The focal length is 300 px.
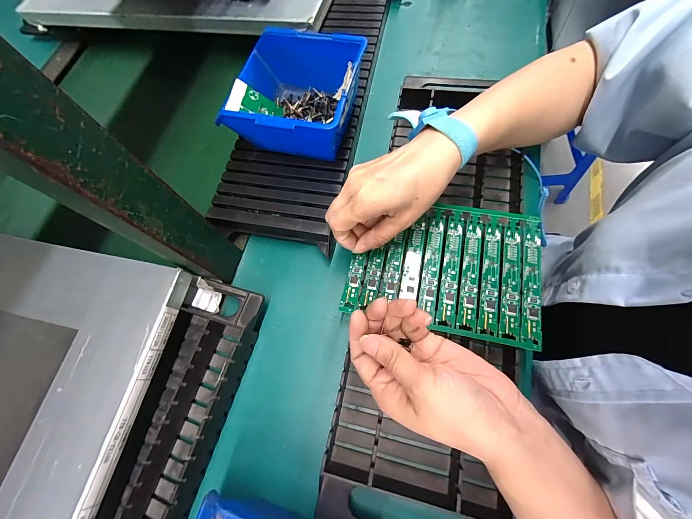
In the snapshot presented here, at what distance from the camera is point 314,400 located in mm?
271

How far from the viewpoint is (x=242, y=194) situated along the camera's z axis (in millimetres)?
315

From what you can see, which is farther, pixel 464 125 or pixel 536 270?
pixel 536 270

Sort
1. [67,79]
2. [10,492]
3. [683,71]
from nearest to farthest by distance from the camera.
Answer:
1. [683,71]
2. [10,492]
3. [67,79]

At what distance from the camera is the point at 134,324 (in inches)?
10.10

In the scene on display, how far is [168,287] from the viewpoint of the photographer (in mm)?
268

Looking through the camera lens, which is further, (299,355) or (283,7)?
(283,7)

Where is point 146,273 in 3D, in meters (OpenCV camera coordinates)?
(-0.186, 0.013, 0.275)

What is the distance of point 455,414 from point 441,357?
0.044m

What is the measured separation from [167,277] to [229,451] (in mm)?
164

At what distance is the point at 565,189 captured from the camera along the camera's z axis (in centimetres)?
107.3

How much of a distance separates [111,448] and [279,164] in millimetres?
291

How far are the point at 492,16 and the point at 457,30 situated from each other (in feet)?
0.184

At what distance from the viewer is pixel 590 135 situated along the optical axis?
0.891 ft

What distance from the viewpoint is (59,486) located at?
0.220 m

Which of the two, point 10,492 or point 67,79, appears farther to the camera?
point 67,79

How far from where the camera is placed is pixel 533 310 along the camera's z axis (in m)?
0.244

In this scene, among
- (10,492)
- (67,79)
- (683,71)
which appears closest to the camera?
(683,71)

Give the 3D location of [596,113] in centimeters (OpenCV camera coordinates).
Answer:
(21.6, -12.6, 25.4)

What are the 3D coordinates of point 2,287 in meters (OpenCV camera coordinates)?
(-0.335, 0.028, 0.287)

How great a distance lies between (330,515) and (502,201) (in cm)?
32.7

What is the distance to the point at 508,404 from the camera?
6.97 inches

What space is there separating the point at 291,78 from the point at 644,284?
376 mm
